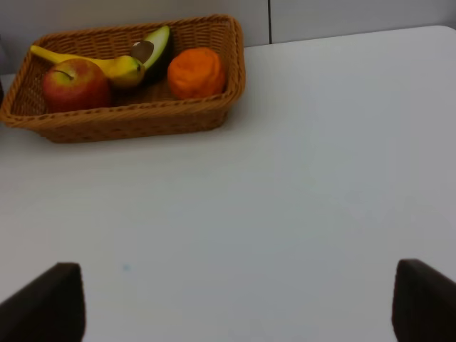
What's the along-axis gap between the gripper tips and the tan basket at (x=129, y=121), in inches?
Roughly 15 in ahead of the tips.
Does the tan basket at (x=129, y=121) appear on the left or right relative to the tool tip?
It's left for the tan basket at (x=129, y=121).
